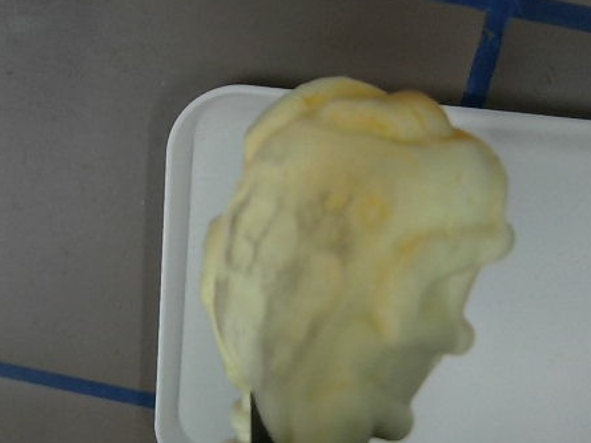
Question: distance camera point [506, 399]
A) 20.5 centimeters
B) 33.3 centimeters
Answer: B)

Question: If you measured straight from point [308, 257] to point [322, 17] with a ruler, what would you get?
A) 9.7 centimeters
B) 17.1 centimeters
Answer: B)

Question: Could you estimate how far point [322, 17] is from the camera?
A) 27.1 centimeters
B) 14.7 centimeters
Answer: A)

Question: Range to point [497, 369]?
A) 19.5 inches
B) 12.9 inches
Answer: B)

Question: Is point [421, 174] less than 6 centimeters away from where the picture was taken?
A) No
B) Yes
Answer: A)

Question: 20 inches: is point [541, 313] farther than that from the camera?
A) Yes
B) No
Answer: B)

